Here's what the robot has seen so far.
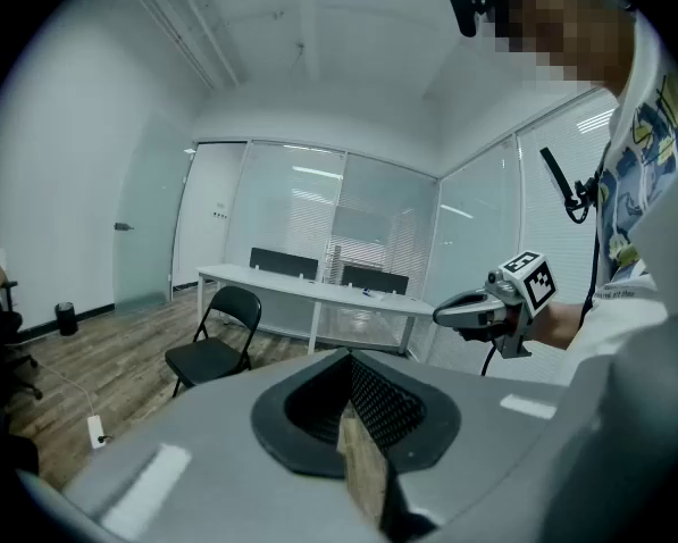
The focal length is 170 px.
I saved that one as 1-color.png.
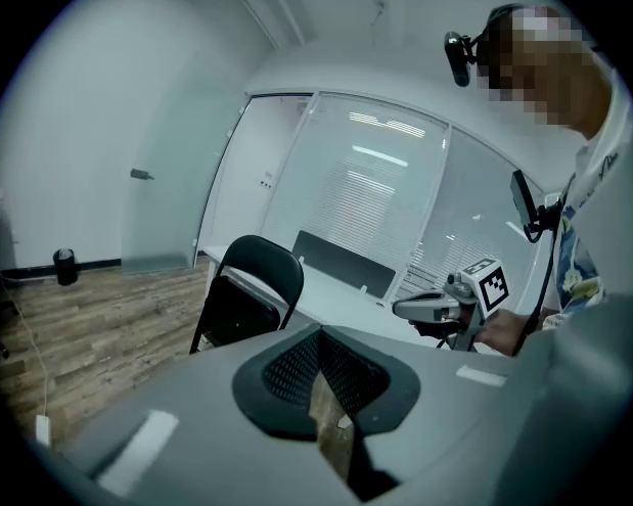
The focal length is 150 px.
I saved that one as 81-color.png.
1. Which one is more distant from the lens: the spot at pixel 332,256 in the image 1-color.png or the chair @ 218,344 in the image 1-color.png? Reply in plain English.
For the spot at pixel 332,256 in the image 1-color.png versus the chair @ 218,344 in the image 1-color.png, the deeper object is the spot at pixel 332,256 in the image 1-color.png.
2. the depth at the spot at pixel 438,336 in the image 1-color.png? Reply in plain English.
The distance from the camera to the spot at pixel 438,336 in the image 1-color.png comes out to 4.9 feet.
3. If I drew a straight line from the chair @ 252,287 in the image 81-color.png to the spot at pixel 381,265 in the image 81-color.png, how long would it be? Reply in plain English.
The segment joining the chair @ 252,287 in the image 81-color.png and the spot at pixel 381,265 in the image 81-color.png has a length of 2.8 feet.
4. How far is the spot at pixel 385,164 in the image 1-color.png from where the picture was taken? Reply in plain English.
The spot at pixel 385,164 in the image 1-color.png has a depth from the camera of 6.2 feet.
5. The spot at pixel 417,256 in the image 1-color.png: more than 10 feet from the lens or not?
no
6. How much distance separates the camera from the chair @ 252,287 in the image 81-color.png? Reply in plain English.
The distance from the camera to the chair @ 252,287 in the image 81-color.png is 2.4 feet.
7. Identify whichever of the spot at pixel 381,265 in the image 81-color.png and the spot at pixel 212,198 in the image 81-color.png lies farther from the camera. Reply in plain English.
Of the spot at pixel 381,265 in the image 81-color.png and the spot at pixel 212,198 in the image 81-color.png, the one sitting further away is the spot at pixel 212,198 in the image 81-color.png.
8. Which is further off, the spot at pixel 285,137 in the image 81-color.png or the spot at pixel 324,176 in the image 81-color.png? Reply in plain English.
Of the spot at pixel 285,137 in the image 81-color.png and the spot at pixel 324,176 in the image 81-color.png, the one sitting further away is the spot at pixel 285,137 in the image 81-color.png.
